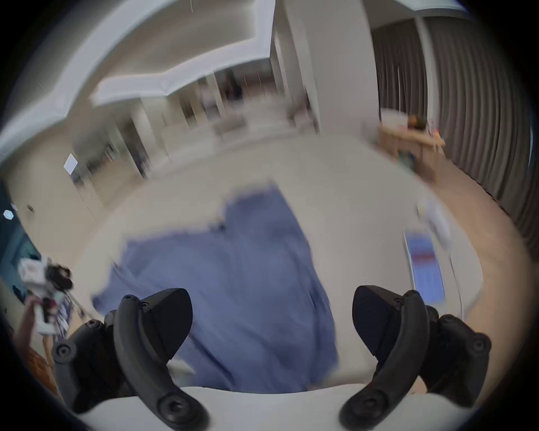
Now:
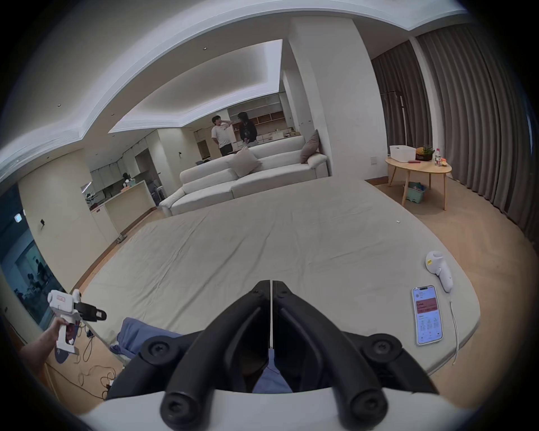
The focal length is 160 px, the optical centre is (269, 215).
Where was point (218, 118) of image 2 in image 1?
[204, 82]
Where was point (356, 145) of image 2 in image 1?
[346, 107]
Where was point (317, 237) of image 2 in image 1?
[296, 179]
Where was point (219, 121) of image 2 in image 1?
[206, 84]
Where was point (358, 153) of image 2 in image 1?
[348, 116]
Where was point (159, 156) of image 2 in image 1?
[143, 127]
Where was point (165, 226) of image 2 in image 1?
[146, 188]
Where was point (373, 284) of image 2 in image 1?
[356, 224]
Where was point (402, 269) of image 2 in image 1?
[390, 212]
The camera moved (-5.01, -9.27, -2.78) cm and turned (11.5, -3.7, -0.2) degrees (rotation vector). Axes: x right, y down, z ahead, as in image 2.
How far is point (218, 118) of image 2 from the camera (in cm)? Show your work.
Same point in image 1: (204, 82)
Lens distortion: too large to triangulate
Estimated depth: about 348.8 cm
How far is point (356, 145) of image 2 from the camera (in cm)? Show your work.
Same point in image 1: (346, 107)
Lens distortion: too large to triangulate
Estimated depth: about 158.7 cm
